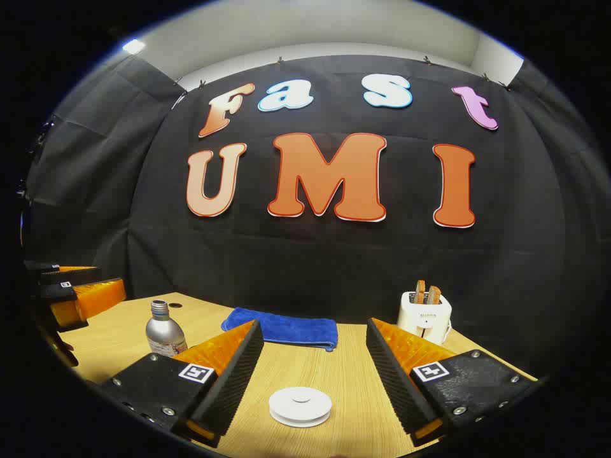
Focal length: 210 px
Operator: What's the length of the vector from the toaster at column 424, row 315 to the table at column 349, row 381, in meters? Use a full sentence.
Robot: The toaster at column 424, row 315 and the table at column 349, row 381 are 0.218 meters apart.
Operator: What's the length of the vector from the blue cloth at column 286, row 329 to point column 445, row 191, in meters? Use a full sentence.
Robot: The blue cloth at column 286, row 329 and point column 445, row 191 are 0.656 meters apart.
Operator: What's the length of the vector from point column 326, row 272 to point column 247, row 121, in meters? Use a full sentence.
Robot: Point column 326, row 272 and point column 247, row 121 are 0.722 meters apart.
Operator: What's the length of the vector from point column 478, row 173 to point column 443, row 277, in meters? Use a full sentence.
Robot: Point column 478, row 173 and point column 443, row 277 are 0.390 meters apart.
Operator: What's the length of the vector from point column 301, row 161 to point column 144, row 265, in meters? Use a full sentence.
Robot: Point column 301, row 161 and point column 144, row 265 are 0.902 meters apart.
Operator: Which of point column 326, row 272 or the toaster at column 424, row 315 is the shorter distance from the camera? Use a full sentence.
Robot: Checking point column 326, row 272 against the toaster at column 424, row 315, the one with less depth is the toaster at column 424, row 315.
